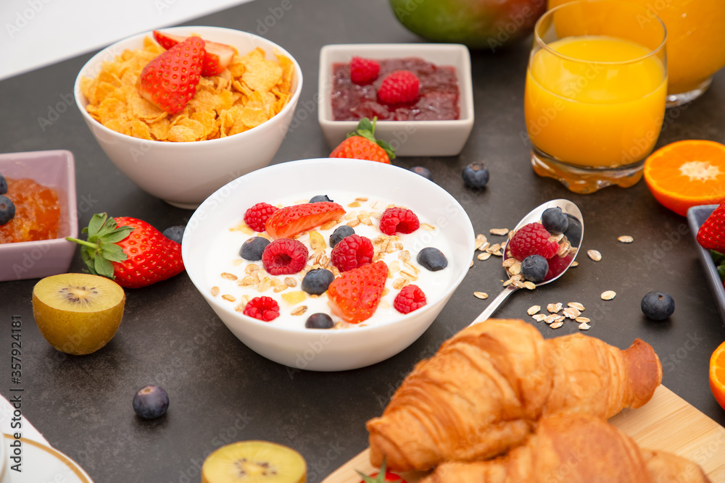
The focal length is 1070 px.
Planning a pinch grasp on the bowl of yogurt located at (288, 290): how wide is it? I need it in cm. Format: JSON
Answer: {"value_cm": 14.4}
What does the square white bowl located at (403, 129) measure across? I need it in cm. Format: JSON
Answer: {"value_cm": 9.6}
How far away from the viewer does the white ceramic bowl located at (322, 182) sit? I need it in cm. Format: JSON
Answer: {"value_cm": 58.1}
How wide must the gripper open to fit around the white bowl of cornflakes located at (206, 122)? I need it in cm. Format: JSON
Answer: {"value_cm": 11.6}
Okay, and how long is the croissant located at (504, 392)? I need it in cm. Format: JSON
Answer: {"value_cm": 12.8}
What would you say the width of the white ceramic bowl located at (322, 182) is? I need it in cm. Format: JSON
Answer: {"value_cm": 14.6}
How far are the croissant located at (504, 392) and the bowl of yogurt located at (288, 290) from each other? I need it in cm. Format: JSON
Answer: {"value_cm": 12.3}
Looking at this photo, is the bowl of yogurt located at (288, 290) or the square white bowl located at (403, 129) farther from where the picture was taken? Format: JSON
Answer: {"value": "square white bowl"}
